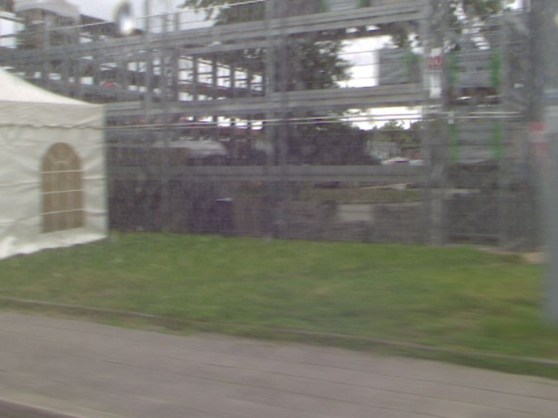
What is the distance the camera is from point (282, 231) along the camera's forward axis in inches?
484

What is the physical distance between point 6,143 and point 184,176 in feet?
12.1

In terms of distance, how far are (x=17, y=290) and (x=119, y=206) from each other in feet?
20.9

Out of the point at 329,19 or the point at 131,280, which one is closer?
the point at 131,280

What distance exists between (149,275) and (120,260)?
3.41 ft

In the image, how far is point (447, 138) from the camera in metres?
12.7

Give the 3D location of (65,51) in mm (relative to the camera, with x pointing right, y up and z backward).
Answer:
(-4398, 3119, -14064)

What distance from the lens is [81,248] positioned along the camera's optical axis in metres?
11.4

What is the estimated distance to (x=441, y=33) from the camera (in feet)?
39.9

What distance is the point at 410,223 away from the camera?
1147cm

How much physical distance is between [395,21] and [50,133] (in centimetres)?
590

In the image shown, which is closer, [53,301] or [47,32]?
[53,301]

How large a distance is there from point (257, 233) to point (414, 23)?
448 centimetres

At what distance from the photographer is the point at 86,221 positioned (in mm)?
12009

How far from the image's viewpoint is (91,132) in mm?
12004

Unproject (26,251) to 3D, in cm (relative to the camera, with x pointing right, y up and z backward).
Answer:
(-396, -64, -1081)

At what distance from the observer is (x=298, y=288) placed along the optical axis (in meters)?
7.65

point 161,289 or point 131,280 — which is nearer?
point 161,289

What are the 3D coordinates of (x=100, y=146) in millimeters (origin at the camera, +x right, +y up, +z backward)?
(-3175, 1072, -12206)

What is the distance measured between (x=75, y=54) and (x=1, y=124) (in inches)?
178

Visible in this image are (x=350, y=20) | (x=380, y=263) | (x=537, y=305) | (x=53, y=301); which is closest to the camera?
(x=537, y=305)

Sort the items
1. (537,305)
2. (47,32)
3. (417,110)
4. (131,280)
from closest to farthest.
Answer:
(537,305) → (131,280) → (417,110) → (47,32)

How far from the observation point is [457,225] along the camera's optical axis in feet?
42.3
